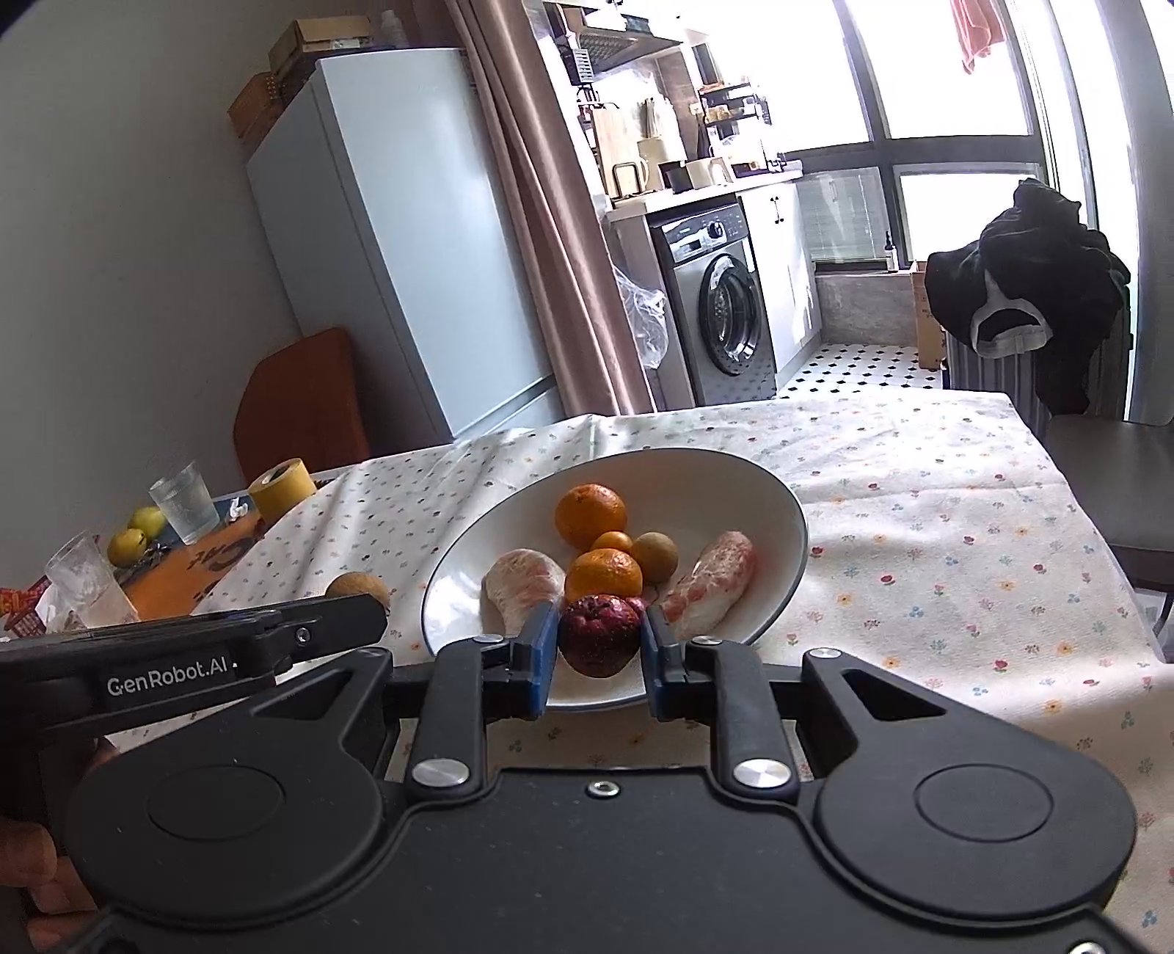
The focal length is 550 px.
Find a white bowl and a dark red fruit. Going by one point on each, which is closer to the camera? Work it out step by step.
White bowl: at (763, 505), depth ≈ 28.9 cm
Dark red fruit: at (599, 632), depth ≈ 12.4 cm
Depths: 12.4 < 28.9
Closer to the camera: dark red fruit
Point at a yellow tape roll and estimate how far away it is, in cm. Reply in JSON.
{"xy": [281, 487], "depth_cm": 55.0}
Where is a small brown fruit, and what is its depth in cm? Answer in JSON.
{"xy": [654, 557], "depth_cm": 28.8}
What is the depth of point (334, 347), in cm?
108.5
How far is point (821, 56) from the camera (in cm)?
183.7
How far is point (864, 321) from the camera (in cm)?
238.9
